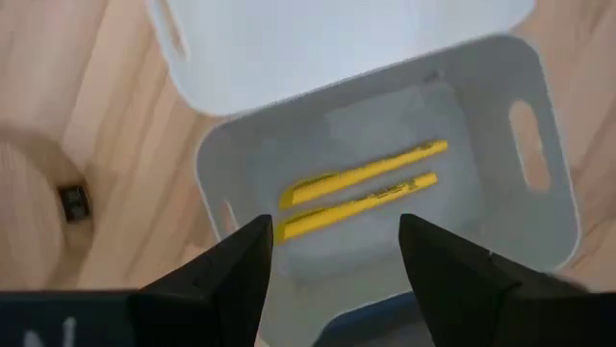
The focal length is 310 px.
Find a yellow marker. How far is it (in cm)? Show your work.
Pixel: (309, 189)
Opposite edges: (280, 199), (446, 141)
Span in the image = sqrt((446 - 280)**2 + (199 - 141)**2) = 176 px
Physical span ~ 13.6 cm
Distance from the camera = focal length * physical span / span in the image = 310 * 13.6 / 176 = 24.0 cm
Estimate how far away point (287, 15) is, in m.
0.23
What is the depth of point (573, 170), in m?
0.26
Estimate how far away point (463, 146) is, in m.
0.25
